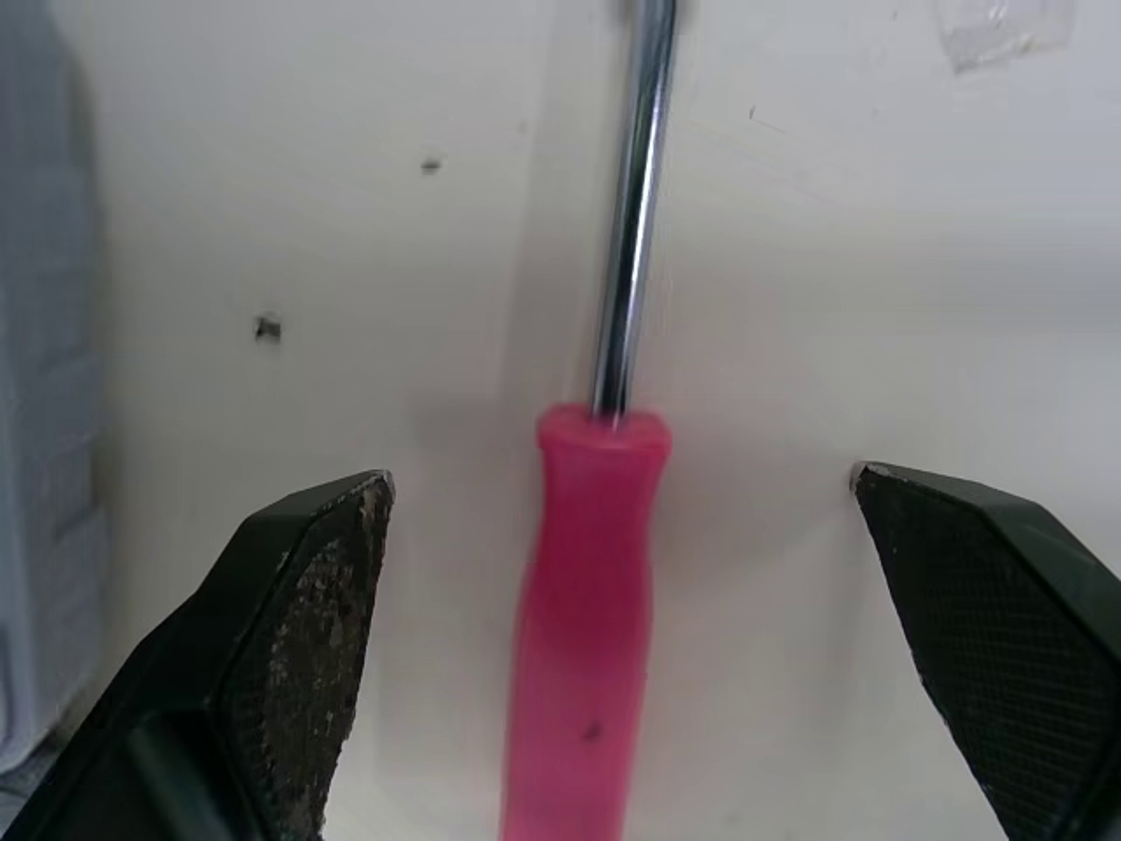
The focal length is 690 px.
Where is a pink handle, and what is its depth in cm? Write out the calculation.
Position in the image: (585, 596)
Endpoints: (518, 621), (649, 634)
Apparent span = sqrt((649 - 518)**2 + (634 - 621)**2) = 132 px
True span ~ 1.9 cm
Depth = focal length * true span / apparent span = 690 * 1.9 / 132 = 9.9 cm
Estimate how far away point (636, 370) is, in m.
0.097
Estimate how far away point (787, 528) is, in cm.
9.9
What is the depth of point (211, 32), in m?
0.084
